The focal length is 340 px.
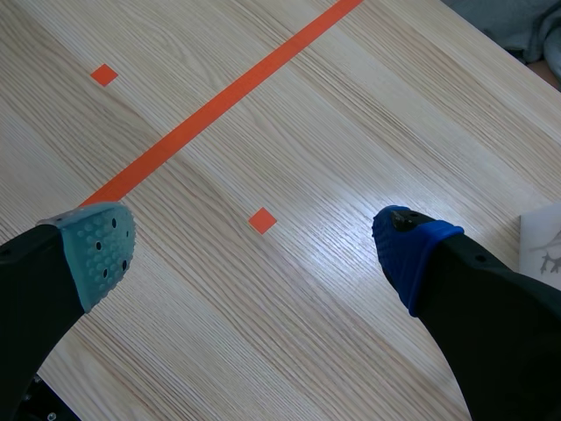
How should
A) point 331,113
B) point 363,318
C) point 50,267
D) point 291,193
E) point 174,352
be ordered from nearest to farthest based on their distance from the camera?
point 50,267
point 174,352
point 363,318
point 291,193
point 331,113

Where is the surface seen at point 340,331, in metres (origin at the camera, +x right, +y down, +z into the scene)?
(0.049, 0.110, 0.305)

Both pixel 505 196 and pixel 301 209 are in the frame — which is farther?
pixel 505 196

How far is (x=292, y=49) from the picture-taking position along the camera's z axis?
0.393 metres

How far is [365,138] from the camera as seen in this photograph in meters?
0.372

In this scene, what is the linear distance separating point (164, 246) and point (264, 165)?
0.399ft

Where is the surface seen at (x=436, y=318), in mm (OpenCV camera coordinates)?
(42, 31, 95)

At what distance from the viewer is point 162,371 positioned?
0.273 m

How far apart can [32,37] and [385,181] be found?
0.390m

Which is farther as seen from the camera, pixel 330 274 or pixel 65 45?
pixel 65 45

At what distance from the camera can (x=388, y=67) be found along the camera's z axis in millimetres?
408

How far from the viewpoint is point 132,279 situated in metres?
0.290

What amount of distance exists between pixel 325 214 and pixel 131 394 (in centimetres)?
22.4

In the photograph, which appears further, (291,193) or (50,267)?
(291,193)

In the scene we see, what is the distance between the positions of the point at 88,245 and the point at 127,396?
0.226 m

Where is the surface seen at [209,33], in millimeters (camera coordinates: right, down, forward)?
(-85, -196, 381)

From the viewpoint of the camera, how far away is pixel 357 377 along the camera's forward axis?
0.296 metres

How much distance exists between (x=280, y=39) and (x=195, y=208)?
223 mm

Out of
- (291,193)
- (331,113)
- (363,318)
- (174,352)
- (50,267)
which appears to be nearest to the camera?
(50,267)

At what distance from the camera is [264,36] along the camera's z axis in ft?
1.286

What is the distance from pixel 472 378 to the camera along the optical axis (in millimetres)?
81

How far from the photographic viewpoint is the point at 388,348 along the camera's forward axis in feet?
1.009
